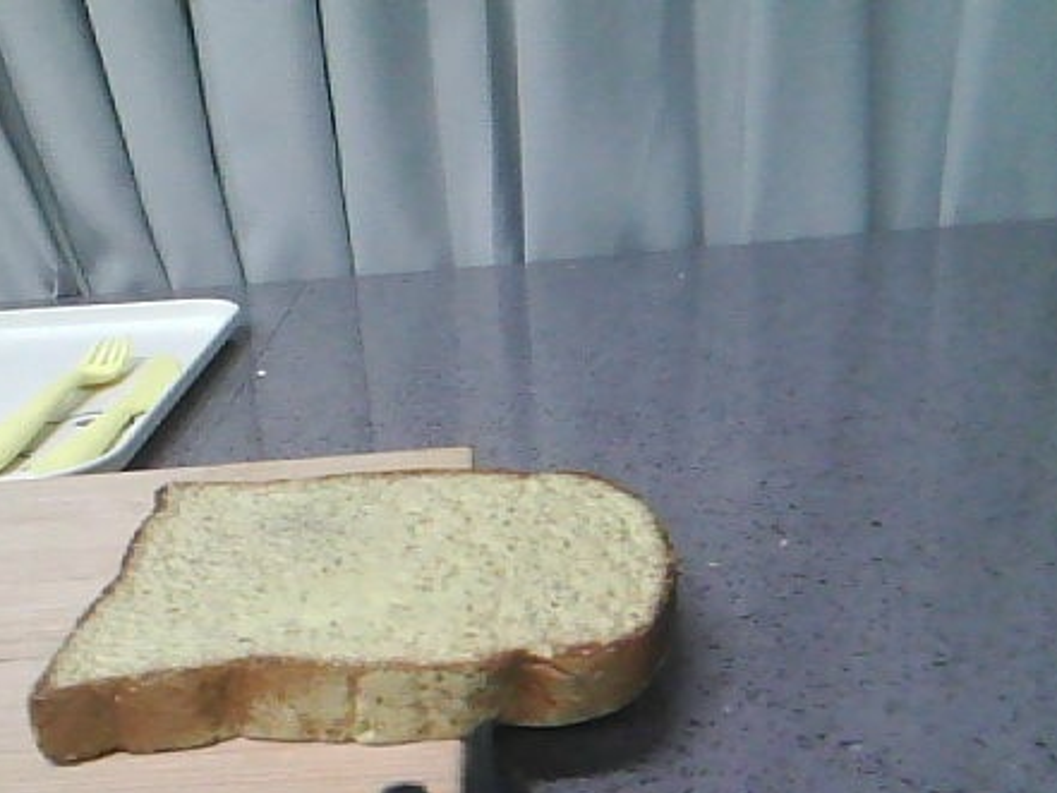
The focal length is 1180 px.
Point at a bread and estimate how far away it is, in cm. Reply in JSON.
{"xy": [396, 604], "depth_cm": 27.2}
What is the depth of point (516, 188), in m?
0.74
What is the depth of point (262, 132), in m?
0.72
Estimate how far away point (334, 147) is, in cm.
72.8
